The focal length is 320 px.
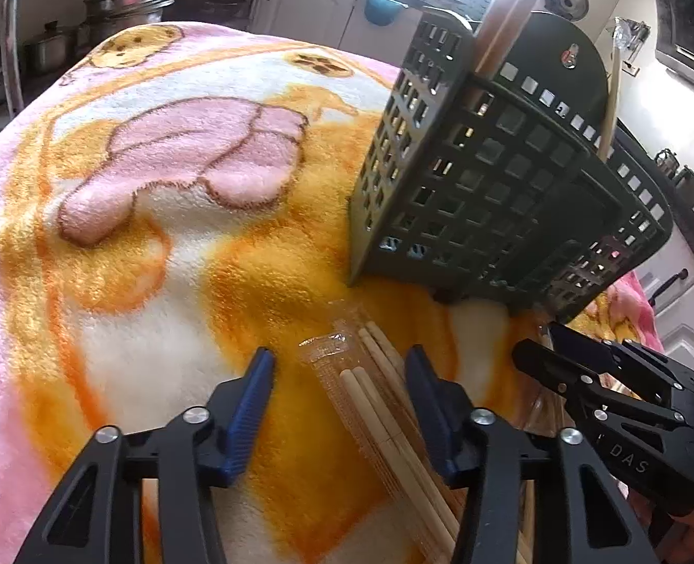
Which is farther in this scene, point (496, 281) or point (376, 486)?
point (496, 281)

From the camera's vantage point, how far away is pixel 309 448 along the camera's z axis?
0.334 ft

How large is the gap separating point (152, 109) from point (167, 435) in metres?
0.228

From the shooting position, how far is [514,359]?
155mm

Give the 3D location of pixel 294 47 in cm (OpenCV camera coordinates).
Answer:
(-7.1, -33.0, 35.2)

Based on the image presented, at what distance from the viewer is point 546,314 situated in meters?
0.188

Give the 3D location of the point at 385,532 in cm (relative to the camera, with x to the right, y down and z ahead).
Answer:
(1.5, 9.3, 9.0)

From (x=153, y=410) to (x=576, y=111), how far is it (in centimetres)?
26.0

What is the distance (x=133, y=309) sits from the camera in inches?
4.15

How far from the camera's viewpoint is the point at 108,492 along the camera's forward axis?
42 mm

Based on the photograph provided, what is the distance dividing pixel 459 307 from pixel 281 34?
1.489 metres

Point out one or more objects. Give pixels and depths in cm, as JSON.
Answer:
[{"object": "blanket", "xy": [80, 273], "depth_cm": 10.2}, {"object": "basket", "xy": [489, 202], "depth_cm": 11.5}]

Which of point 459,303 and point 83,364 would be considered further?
point 459,303

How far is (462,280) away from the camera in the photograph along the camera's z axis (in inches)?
6.14

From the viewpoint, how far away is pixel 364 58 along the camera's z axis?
413 mm

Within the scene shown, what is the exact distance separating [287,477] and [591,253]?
18.2cm

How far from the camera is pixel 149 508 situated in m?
0.069

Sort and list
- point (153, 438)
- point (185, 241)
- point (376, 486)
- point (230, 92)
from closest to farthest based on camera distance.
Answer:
point (153, 438) < point (376, 486) < point (185, 241) < point (230, 92)
